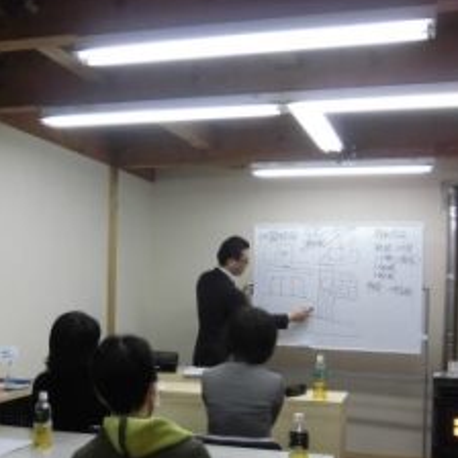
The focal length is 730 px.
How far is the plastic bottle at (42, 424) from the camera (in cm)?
284.8
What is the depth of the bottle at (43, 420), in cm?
284.8
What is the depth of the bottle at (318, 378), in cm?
388.6
